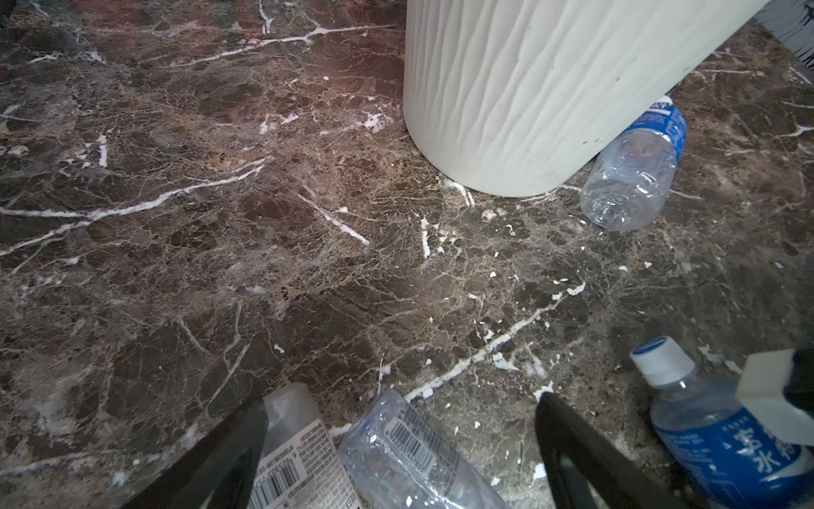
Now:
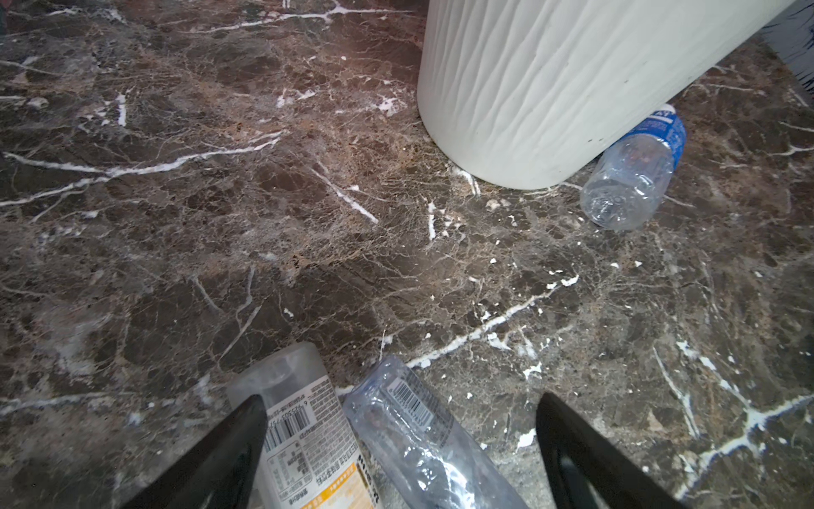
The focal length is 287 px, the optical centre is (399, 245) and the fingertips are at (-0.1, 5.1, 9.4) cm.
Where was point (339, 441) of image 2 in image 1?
[333, 495]
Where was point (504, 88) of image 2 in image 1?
[489, 95]
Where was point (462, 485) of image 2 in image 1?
out of view
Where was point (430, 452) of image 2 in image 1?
[437, 493]
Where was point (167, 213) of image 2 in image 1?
[150, 253]
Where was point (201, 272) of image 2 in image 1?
[186, 313]
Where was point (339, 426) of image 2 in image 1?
[334, 478]
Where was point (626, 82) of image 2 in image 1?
[618, 79]
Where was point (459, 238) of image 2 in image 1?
[456, 253]
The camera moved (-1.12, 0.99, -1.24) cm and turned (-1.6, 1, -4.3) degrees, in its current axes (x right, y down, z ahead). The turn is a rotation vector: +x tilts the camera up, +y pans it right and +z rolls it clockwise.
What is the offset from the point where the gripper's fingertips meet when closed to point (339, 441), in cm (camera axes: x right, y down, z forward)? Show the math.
Same point in image 1: (333, 495)
Lens distortion: small
Without the rotation = (333, 495) rotated by (1.6, -1, 4.3) degrees = (311, 477)
Shift in y = 477 - 441 = 36 px
Pixels from centre = 477 - 245 = 232 px
Depth = (focal length * move down - pixels from centre * move ahead) / shift = (287 * 0.99 - 232 * (-1.24)) / 36 = (284.13 - (-287.68)) / 36 = 571.81 / 36 = 15.9 cm
Right of the camera: about -3.3 cm
Down from the camera: about 10.2 cm
From the fingertips = (right, down, depth) - fingertips = (-3.3, 10.2, 15.9) - (-0.1, 5.1, 9.4) = (-3.2, 5.1, 6.5) cm
Between the fingers? no
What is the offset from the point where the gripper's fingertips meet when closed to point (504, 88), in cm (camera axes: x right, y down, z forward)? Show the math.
Same point in image 1: (489, 95)
Lens distortion: small
Without the rotation = (489, 95) rotated by (1.6, -1, 4.3) degrees = (496, 93)
Shift in x = 496 - 504 = -8 px, too small to triangulate
Estimated depth: about 21.1 cm
Right of the camera: about 7.8 cm
Down from the camera: about -10.9 cm
From the fingertips = (right, down, depth) - fingertips = (7.8, -10.9, 21.1) - (-0.1, 5.1, 9.4) = (7.9, -16.0, 11.7) cm
Between the fingers? no
